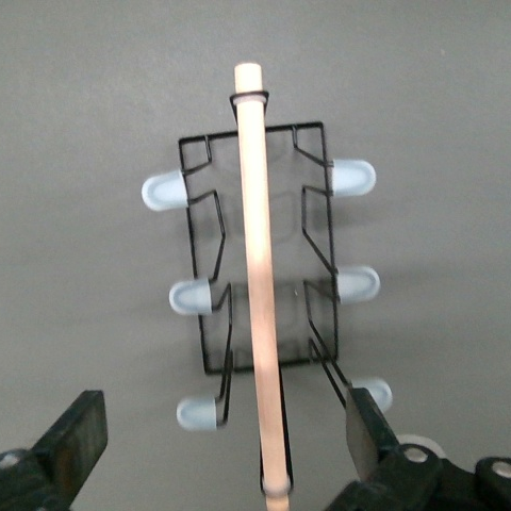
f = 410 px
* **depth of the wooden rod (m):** 0.193
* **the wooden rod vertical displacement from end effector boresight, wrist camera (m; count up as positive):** 0.146
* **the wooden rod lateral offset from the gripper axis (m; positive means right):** 0.008
